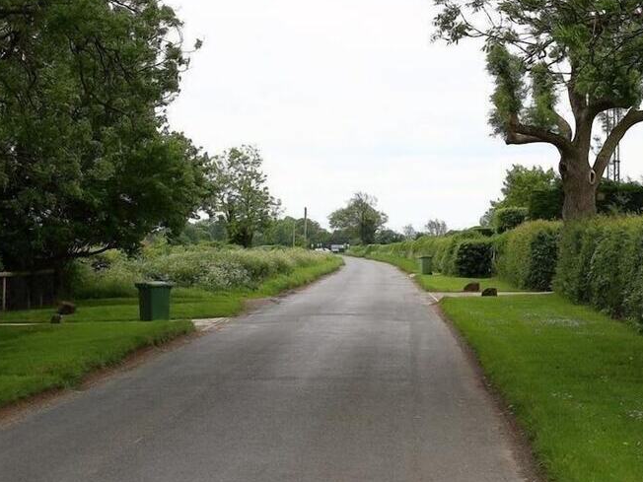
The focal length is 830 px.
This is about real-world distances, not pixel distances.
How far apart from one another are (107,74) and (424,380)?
25.9ft

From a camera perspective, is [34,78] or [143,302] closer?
[34,78]

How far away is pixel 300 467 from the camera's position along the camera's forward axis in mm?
7406

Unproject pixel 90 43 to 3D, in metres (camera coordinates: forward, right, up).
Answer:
(14.66, -4.09, 3.49)

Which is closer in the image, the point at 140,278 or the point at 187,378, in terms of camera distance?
the point at 187,378

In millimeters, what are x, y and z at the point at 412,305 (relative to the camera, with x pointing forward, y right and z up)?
(28188, 3120, -2191)

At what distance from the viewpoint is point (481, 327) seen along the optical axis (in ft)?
59.7

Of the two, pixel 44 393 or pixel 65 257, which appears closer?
pixel 44 393

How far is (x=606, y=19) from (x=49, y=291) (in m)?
22.8

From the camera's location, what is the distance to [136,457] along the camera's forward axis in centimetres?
784

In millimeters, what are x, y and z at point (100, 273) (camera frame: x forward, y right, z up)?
(33209, -8856, -1301)

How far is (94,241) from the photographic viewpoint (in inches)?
1128

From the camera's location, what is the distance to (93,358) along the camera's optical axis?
1397 centimetres

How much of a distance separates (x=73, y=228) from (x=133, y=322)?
839cm

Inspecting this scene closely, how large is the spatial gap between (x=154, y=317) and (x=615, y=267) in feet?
38.7

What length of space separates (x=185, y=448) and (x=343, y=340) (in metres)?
9.66

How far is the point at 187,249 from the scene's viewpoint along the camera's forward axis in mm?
51414

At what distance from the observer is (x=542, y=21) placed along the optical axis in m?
12.6

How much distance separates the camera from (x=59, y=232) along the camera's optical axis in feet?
87.7

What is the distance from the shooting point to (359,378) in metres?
12.6

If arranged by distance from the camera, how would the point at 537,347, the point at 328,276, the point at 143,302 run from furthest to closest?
the point at 328,276 > the point at 143,302 > the point at 537,347

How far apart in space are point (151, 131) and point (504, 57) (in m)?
7.72

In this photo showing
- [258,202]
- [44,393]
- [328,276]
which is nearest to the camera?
[44,393]
